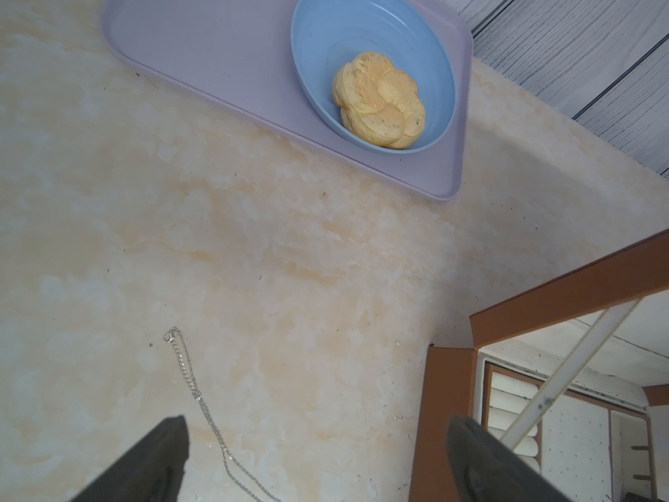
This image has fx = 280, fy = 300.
TCP aim correction toward the lilac tray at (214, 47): 0.09 m left and 0.14 m up.
nearest fingertip candidate the yellow bun vs the blue plate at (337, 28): The yellow bun.
fingers to the lilac tray forward along the approach axis: 0.26 m.
